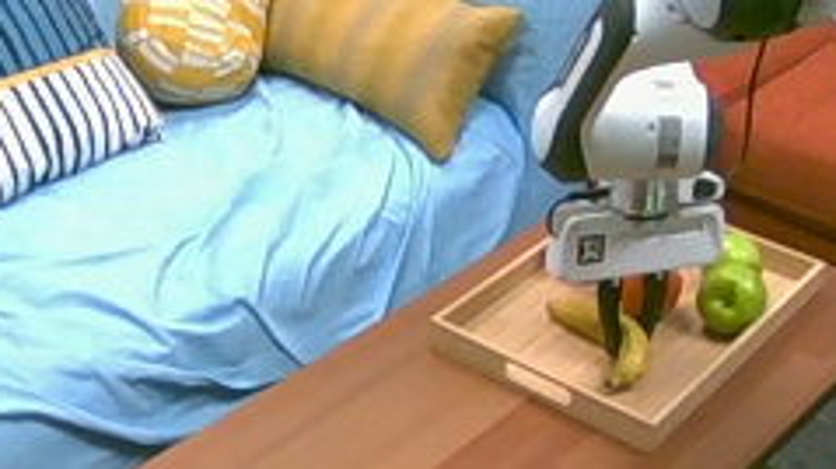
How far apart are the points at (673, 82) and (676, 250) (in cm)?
22.4
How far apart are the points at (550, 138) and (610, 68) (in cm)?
12.9
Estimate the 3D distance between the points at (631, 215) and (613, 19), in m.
0.31
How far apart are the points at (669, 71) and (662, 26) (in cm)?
19.9
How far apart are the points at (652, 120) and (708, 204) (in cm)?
20.1
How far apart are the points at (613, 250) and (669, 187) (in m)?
0.09
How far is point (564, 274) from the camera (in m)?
1.44
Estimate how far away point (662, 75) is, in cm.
132.7
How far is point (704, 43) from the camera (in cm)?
113.3
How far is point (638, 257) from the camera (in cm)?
146.5
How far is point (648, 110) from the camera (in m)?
1.29
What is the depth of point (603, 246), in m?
1.45
